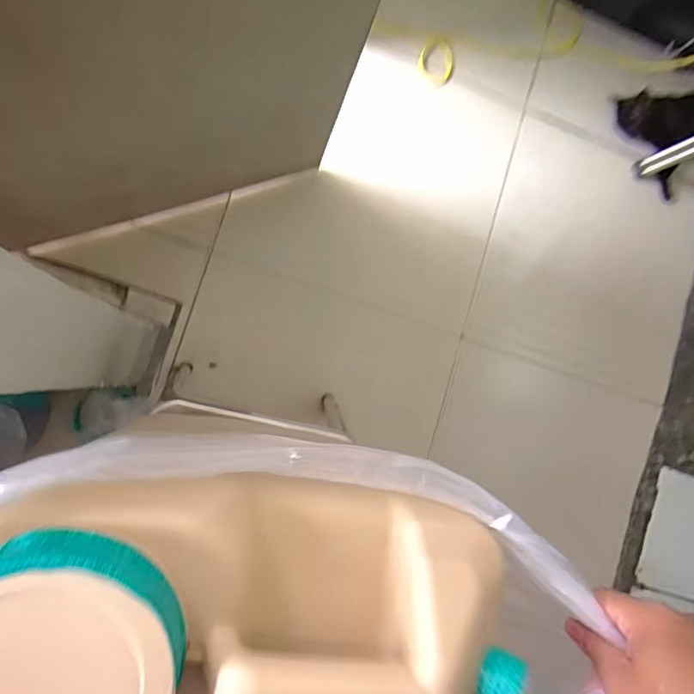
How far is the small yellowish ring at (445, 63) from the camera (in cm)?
121.4
